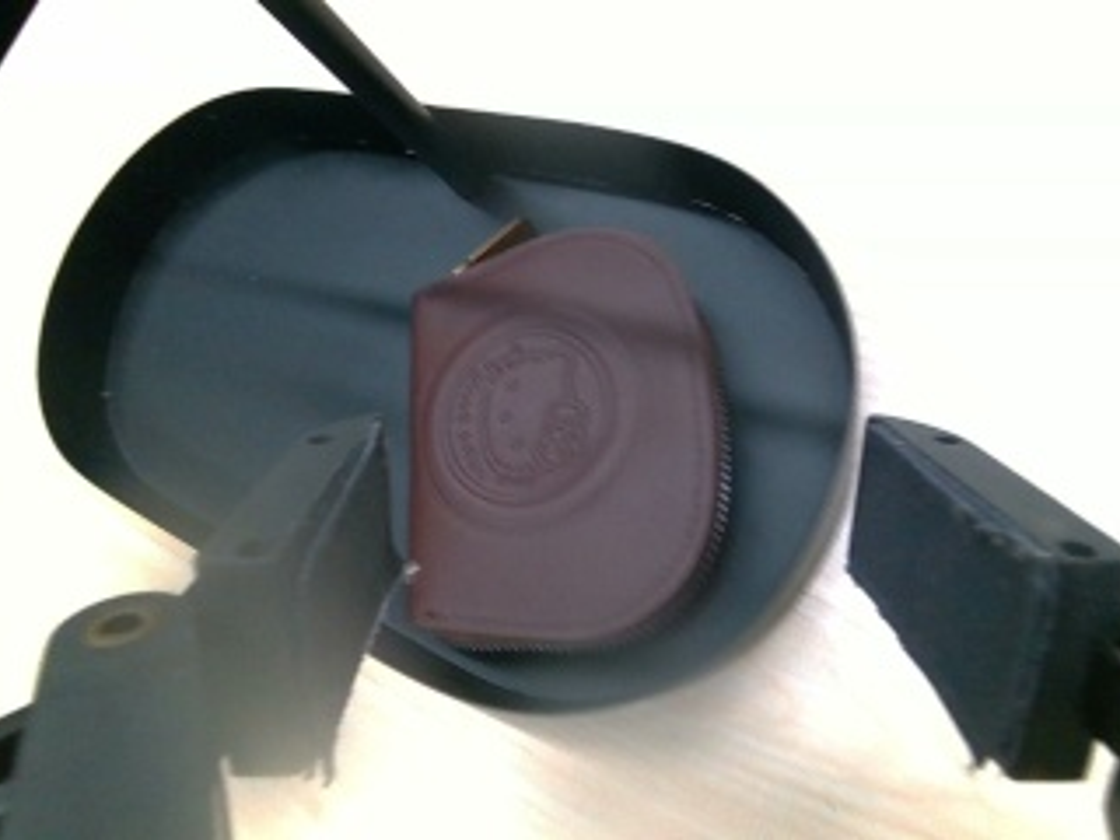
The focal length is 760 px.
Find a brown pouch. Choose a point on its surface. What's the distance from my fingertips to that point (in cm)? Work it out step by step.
Where the fingertips would meet: pixel (615, 464), depth ≈ 11.2 cm
Brown pouch: pixel (568, 414), depth ≈ 18.7 cm
Forward = object depth − fingertip depth = 18.7 − 11.2 = 7.5 cm
Right of the fingertips ≈ -0.6 cm
Down from the fingertips ≈ -0.8 cm
Total distance = √(forward² + right² + down²) = √(7.5² + (-0.6)² + (-0.8)²) = 7.6 cm
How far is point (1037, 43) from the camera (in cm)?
20.0
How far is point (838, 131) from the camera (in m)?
0.214
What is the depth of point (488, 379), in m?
0.199
